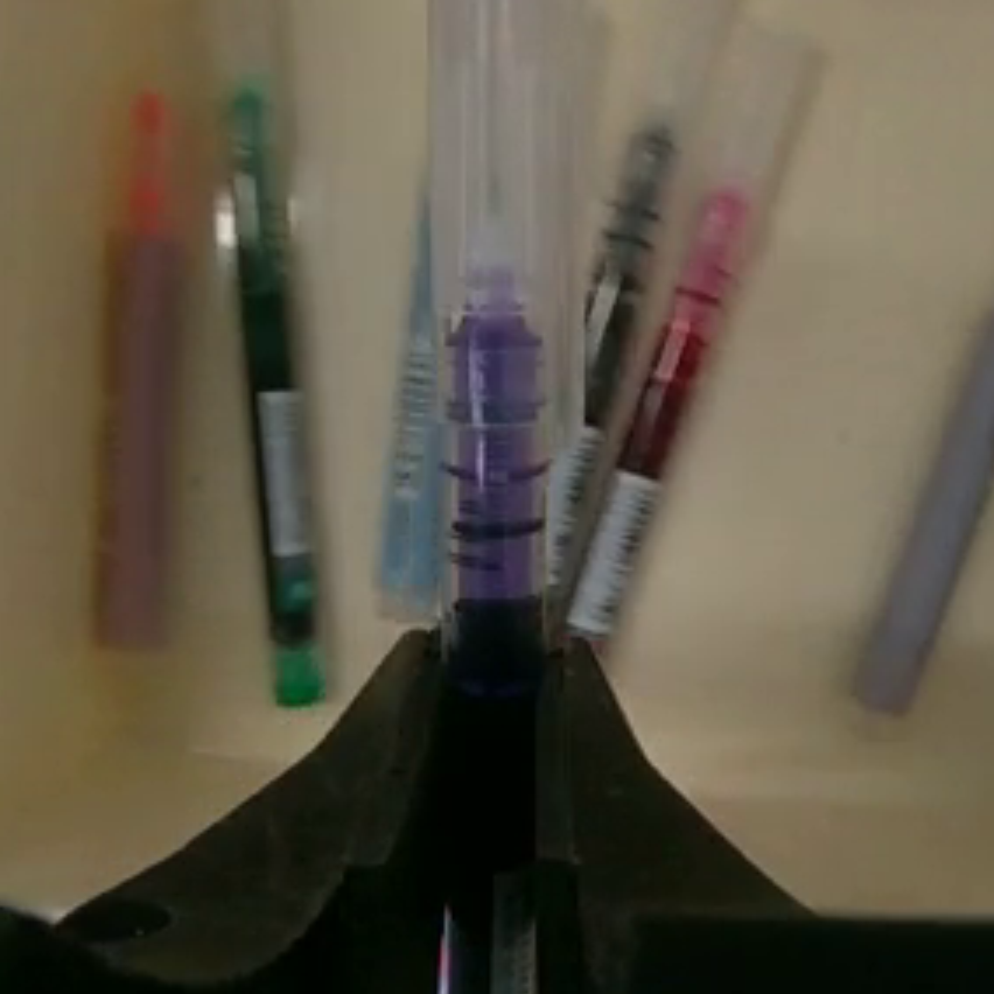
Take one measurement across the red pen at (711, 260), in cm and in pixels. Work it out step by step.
Real size ≈ 11.4 cm
Opposite edges: (602, 638), (777, 37)
Size in pixels = √((777 - 602)² + (638 - 37)²) = 626 px
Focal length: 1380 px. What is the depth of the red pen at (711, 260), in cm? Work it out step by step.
Depth = focal length · real size / size in pixels = 1380 · 11.4 / 626 = 25.1 cm
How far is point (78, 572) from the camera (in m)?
0.244
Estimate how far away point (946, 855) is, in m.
0.247
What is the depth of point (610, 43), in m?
0.248
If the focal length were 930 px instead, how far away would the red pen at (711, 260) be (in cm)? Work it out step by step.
Depth = focal length · real size / size in pixels = 930 · 11.4 / 626 = 16.9 cm
